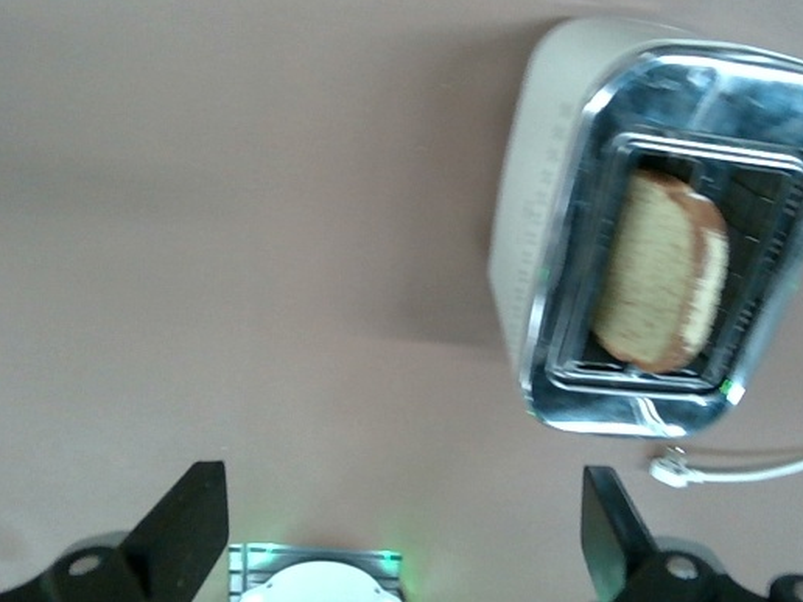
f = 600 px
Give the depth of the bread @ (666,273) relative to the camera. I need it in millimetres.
About 314 millimetres from the camera.
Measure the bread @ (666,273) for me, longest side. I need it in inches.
close to 4.0 inches
